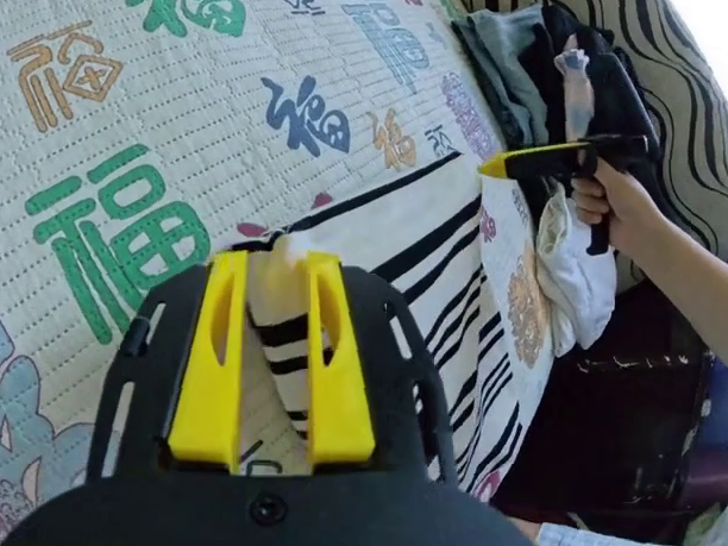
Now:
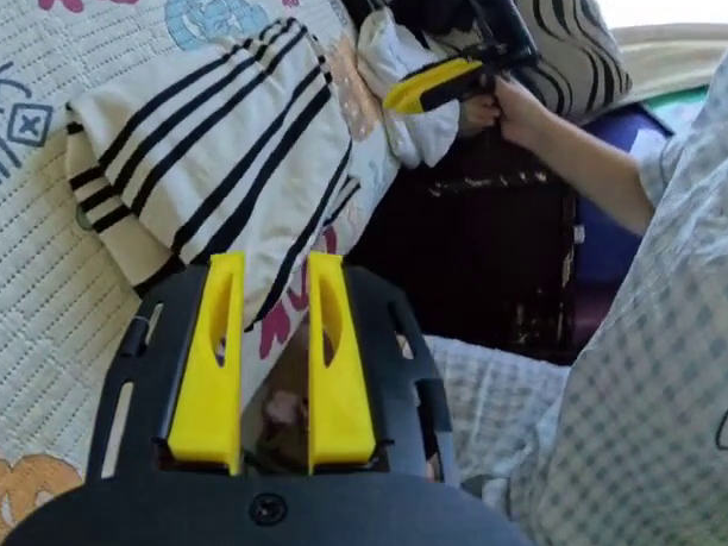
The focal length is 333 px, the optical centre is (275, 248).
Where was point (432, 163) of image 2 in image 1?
[586, 346]
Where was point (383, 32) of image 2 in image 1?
[564, 233]
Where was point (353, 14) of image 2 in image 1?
[533, 209]
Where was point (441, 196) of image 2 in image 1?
[588, 373]
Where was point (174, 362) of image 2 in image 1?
on the gripper
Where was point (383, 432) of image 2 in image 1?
on the gripper
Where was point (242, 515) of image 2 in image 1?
on the gripper
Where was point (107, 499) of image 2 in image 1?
on the gripper
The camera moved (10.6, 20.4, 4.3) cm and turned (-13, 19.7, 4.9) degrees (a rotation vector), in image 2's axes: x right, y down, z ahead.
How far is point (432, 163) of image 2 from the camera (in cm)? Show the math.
In image 1: (586, 346)
Lens distortion: too large to triangulate
Depth by eye: about 66.5 cm
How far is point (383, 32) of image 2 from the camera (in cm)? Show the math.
In image 1: (564, 233)
Lens distortion: too large to triangulate
Depth by eye: about 48.1 cm
